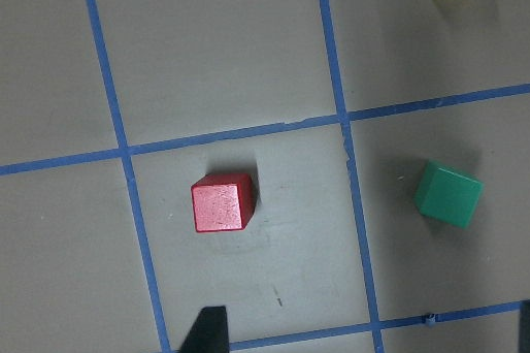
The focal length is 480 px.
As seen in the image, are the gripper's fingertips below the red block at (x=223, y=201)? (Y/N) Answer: Y.
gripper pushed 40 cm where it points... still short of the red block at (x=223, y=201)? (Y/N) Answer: N
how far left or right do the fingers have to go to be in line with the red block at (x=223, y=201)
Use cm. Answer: Looks like 12.0 cm left.
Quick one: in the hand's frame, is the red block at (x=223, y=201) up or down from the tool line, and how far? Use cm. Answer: The gripper should go 3.3 cm down.
